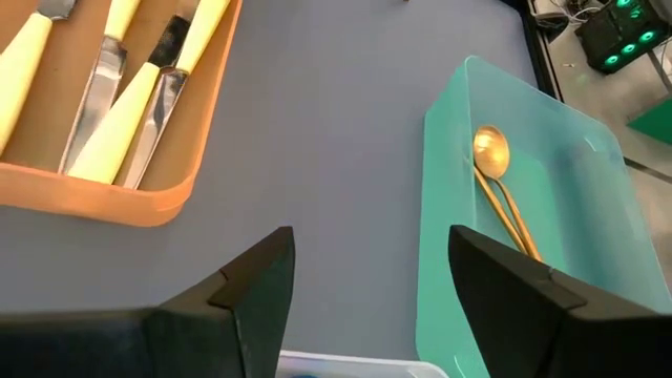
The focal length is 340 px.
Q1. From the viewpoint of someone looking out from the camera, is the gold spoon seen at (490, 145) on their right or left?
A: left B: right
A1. B: right

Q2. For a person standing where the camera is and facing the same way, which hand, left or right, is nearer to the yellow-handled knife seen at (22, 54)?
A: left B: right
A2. A: left

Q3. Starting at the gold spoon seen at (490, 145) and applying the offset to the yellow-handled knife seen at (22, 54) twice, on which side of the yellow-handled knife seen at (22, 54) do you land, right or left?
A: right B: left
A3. B: left

